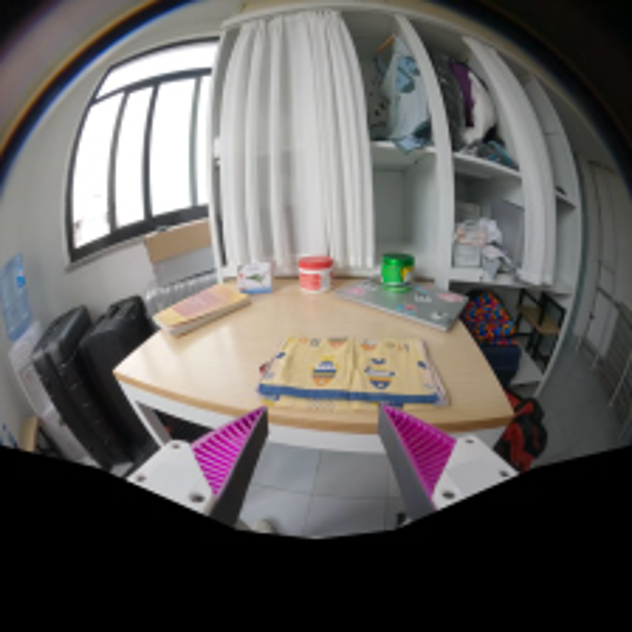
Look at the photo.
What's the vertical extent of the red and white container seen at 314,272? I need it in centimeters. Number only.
8.6
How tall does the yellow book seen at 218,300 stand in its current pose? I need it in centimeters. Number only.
2.6
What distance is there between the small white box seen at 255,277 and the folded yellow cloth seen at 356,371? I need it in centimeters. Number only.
45.6
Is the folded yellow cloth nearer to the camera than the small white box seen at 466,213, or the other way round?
folded yellow cloth
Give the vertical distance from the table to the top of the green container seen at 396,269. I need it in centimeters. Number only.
10.2
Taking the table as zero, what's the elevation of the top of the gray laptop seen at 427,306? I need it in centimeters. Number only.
2.0
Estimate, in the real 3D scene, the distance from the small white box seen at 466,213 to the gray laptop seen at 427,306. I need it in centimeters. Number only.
83.7
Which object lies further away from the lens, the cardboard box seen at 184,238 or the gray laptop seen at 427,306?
cardboard box
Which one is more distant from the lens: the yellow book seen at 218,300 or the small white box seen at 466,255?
small white box
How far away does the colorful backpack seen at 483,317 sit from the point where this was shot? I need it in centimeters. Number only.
85.0
